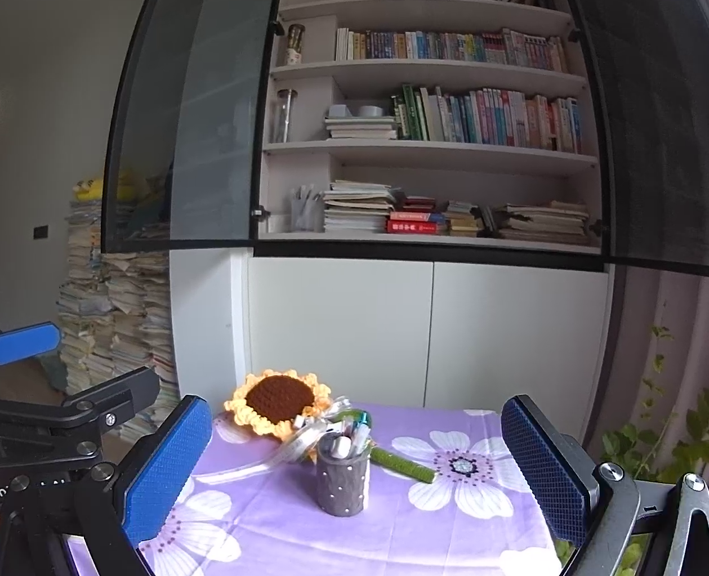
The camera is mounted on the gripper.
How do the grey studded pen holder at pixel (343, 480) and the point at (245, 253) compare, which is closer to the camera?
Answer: grey studded pen holder at pixel (343, 480)
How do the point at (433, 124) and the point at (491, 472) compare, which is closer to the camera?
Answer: point at (491, 472)
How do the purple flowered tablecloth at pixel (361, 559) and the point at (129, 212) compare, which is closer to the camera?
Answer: purple flowered tablecloth at pixel (361, 559)
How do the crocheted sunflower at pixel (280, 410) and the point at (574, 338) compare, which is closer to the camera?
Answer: crocheted sunflower at pixel (280, 410)
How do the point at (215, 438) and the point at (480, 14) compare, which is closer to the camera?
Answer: point at (215, 438)
